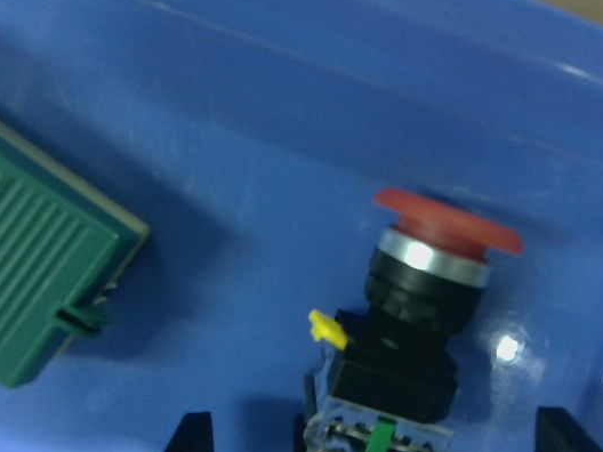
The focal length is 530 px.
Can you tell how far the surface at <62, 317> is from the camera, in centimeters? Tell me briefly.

The distance between the lens and the surface at <62, 317> is 11.9 cm.

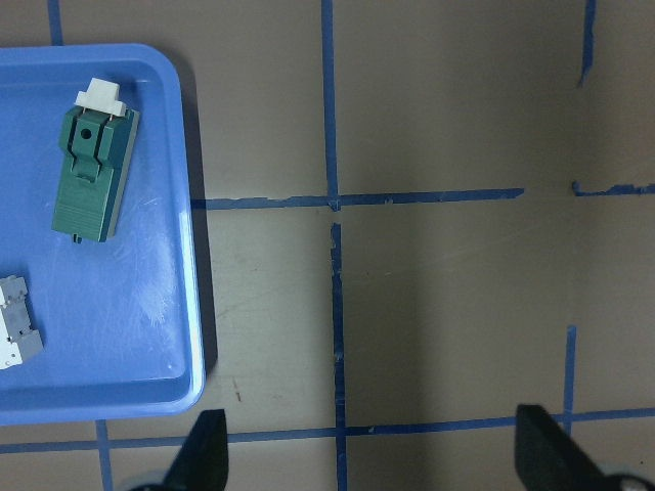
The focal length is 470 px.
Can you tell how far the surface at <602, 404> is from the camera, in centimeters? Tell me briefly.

The distance between the lens and the surface at <602, 404> is 50.0 cm.

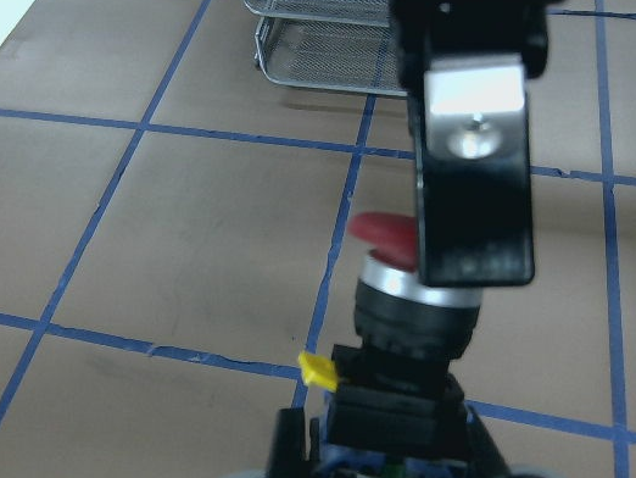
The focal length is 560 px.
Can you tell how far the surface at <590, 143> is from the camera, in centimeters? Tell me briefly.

The distance between the lens and the surface at <590, 143> is 55.0 cm.

